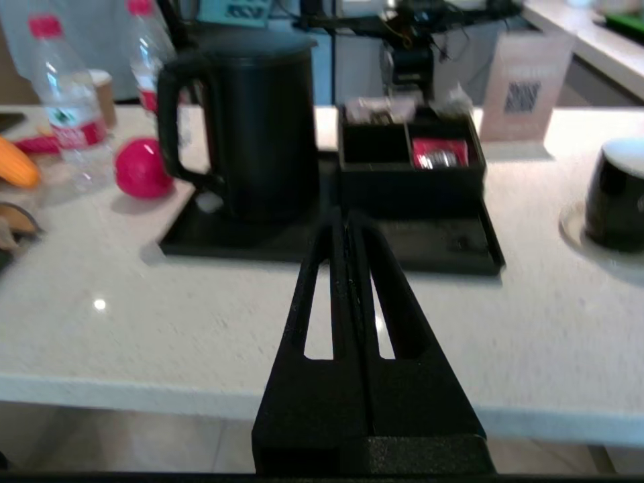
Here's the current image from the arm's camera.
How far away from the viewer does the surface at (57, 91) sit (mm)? It's about 502 millimetres away.
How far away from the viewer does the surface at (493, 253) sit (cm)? About 45.8 centimetres from the camera.
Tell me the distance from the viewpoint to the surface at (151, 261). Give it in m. Close to 0.461 metres.
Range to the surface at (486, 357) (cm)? Around 36.3 centimetres.
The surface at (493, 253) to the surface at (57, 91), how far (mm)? ~527 millimetres
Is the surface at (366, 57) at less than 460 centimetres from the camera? Yes
